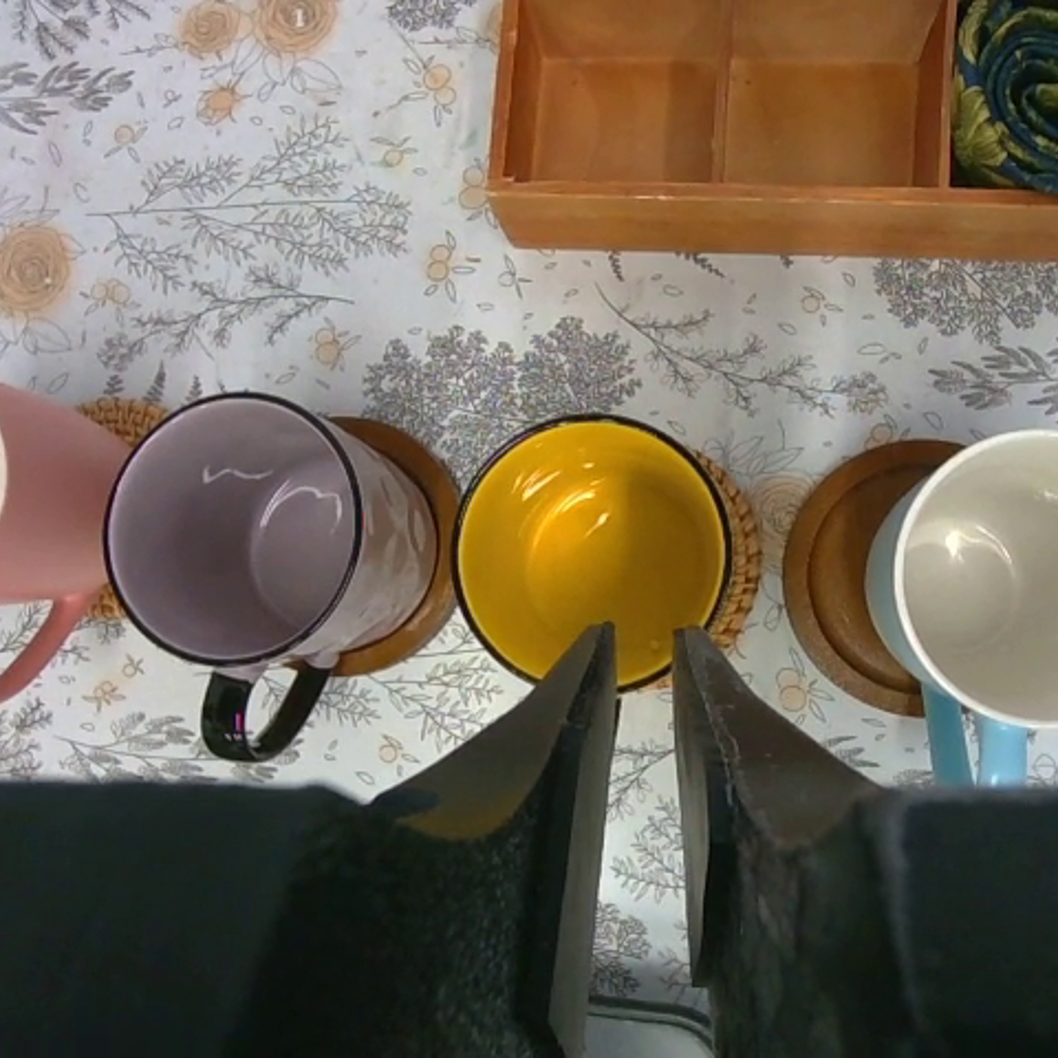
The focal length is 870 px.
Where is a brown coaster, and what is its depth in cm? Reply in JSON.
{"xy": [838, 519], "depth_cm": 34.3}
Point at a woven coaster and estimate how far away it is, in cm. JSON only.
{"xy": [126, 419], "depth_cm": 37.8}
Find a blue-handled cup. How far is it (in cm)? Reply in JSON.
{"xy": [1028, 578], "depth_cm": 33.3}
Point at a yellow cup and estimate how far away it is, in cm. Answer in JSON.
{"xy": [591, 523], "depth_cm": 35.1}
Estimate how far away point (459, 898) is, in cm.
4.8
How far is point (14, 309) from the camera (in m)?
0.396
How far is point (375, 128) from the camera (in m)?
0.389
